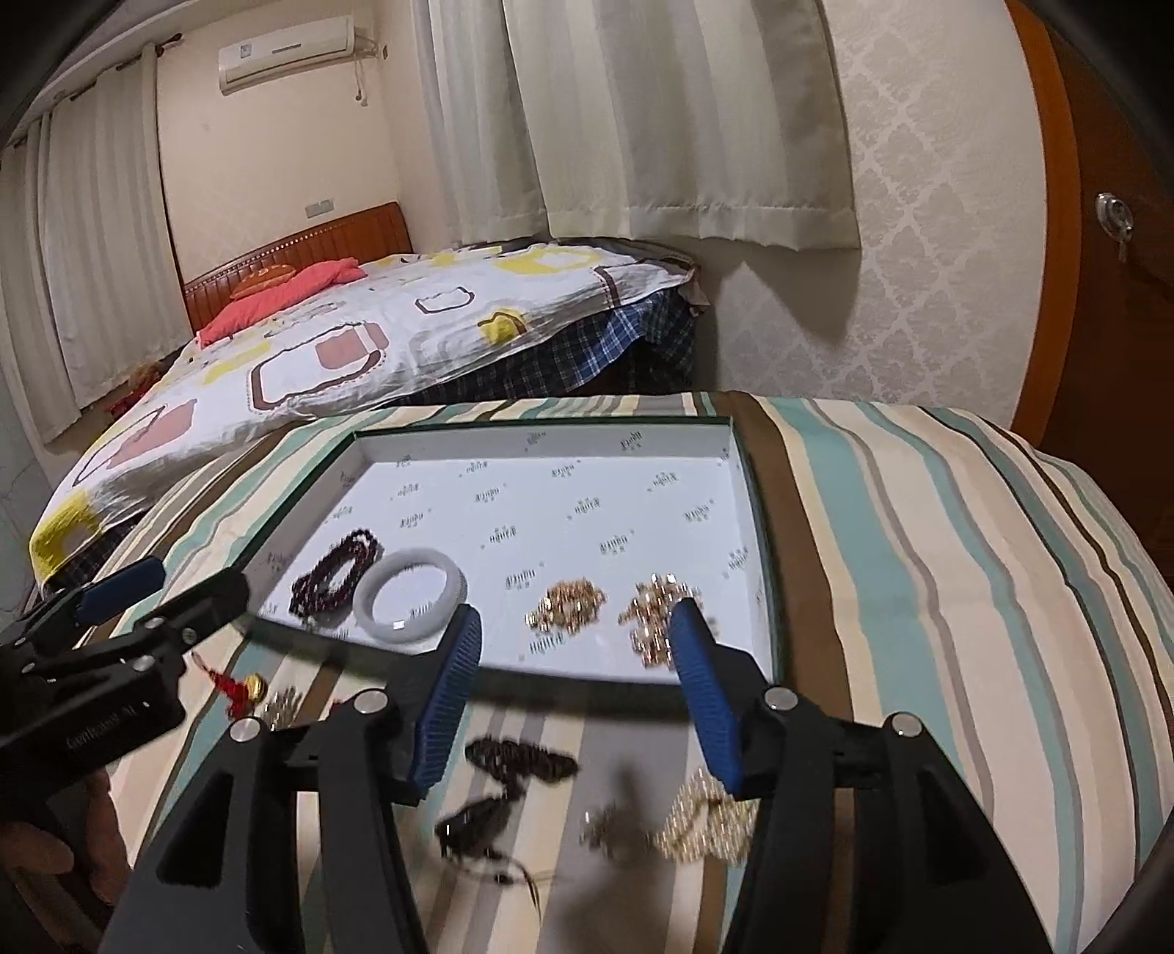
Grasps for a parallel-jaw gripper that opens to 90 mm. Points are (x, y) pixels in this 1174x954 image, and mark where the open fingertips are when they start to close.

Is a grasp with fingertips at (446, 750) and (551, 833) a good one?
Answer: No

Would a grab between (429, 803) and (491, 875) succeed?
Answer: Yes

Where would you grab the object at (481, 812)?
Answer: [[431, 777], [517, 884]]

